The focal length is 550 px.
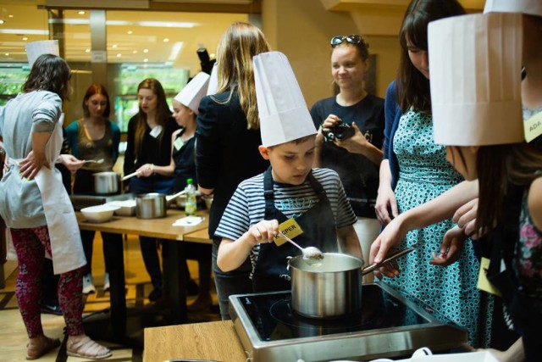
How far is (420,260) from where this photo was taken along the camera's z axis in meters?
1.38

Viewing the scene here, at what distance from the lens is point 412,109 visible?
141cm

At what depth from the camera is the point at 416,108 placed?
1.39 m

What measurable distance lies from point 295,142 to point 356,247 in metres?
0.32

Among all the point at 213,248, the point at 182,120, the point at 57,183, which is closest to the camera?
the point at 213,248

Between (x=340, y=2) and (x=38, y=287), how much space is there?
7.72ft

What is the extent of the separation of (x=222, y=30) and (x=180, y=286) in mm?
2290

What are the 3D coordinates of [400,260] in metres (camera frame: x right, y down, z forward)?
(0.33, 0.20, 1.42)

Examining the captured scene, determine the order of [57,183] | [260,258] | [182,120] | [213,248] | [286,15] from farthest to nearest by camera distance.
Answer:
1. [286,15]
2. [182,120]
3. [57,183]
4. [213,248]
5. [260,258]

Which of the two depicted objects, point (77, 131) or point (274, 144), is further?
point (77, 131)

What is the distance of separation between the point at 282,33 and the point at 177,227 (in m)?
1.68

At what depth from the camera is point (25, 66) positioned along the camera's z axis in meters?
3.24

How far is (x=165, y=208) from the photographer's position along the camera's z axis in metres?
2.94

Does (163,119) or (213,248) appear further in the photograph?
(163,119)

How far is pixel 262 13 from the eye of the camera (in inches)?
165

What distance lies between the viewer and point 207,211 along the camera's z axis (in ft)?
9.93

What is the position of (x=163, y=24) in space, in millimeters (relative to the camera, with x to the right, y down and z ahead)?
(-841, -1221, 4309)

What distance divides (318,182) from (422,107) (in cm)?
32

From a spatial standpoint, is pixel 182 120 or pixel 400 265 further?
pixel 182 120

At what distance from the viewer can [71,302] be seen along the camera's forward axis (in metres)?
2.69

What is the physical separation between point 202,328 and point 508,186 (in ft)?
2.24

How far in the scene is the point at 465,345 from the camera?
0.97m

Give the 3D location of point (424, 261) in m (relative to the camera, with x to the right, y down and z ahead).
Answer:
(0.38, 0.20, 1.37)
